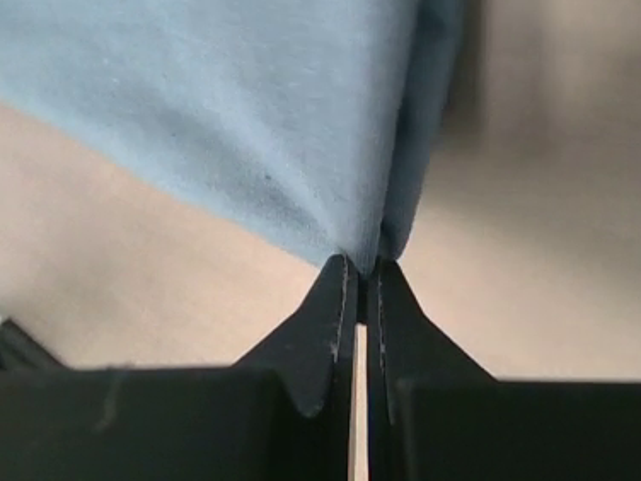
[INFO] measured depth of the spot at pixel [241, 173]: 0.179m
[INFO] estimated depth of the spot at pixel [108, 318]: 0.371m
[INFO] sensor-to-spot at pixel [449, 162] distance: 0.157m
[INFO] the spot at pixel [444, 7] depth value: 0.131m
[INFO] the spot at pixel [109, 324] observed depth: 0.377m
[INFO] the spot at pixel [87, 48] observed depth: 0.213m
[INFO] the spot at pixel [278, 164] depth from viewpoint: 0.166m
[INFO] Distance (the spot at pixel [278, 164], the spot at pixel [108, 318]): 0.237m
